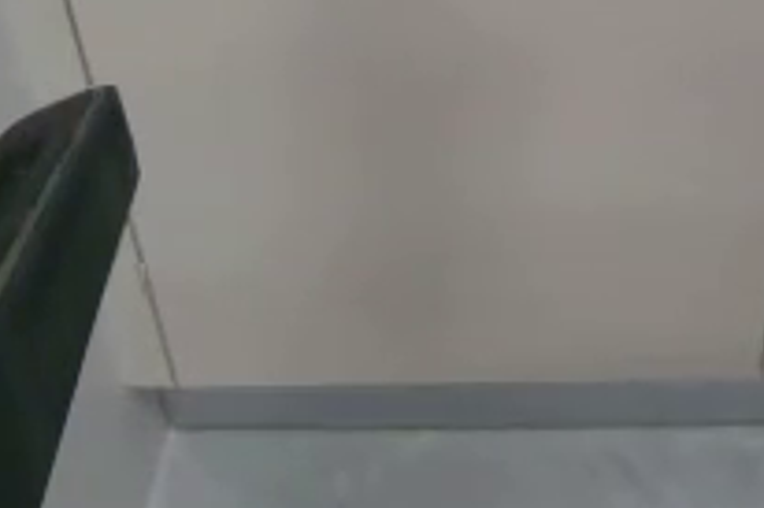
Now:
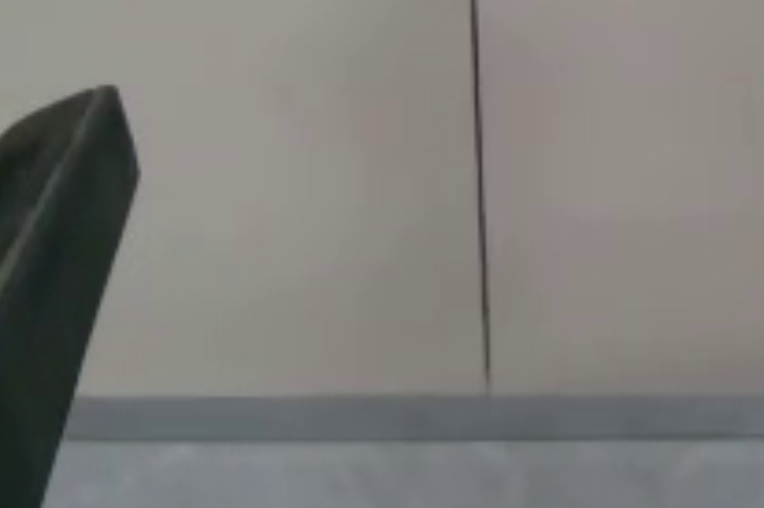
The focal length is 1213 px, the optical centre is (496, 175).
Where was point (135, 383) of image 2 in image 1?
[410, 374]
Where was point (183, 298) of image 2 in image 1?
[477, 287]
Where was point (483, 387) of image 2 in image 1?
[758, 370]
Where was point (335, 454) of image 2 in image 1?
[577, 443]
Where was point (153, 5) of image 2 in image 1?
out of view
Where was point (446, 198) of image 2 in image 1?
[759, 181]
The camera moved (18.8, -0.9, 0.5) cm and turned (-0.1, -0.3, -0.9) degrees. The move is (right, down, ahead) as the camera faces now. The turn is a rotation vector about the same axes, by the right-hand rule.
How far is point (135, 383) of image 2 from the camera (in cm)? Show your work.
Same point in image 1: (410, 374)
Lens distortion: small
With the camera's turn undone = (410, 374) rotated by (0.1, 0.3, 0.9) degrees = (413, 370)
Parallax in x = 413 - 135 = 278 px
Pixels from centre = 413 - 496 = -83 px
Depth = (focal length · move right - pixels from centre · move ahead) / parallax = (1213 · 18.8 - (-83) · 0.5) / 278 = (22804.4 - (-41.5)) / 278 = 22845.9 / 278 = 82.2 cm
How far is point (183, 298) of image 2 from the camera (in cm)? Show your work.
Same point in image 1: (477, 287)
Lens distortion: small
With the camera's turn undone = (477, 287) rotated by (0.1, 0.3, 0.9) degrees = (482, 285)
Parallax in x = 482 - 183 = 299 px
Pixels from centre = 482 - 496 = -14 px
Depth = (focal length · move right - pixels from centre · move ahead) / parallax = (1213 · 18.8 - (-14) · 0.5) / 299 = (22804.4 - (-7)) / 299 = 22811.4 / 299 = 76.3 cm
